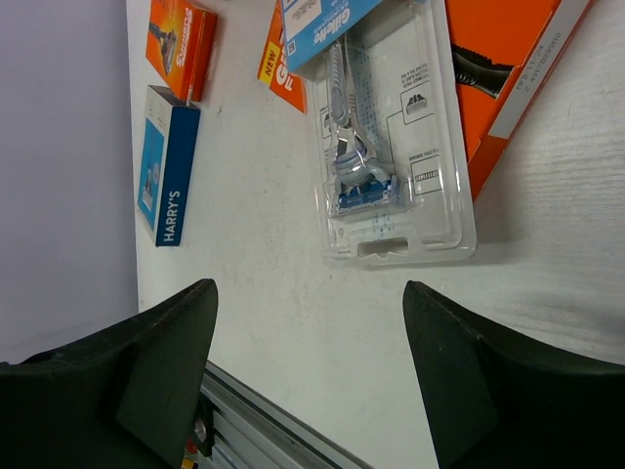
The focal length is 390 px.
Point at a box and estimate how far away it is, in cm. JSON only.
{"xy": [172, 121], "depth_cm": 44.4}
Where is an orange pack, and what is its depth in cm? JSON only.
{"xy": [287, 85], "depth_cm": 26.6}
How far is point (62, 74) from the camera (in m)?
0.699
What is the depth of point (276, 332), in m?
0.336
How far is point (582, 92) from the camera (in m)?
0.148
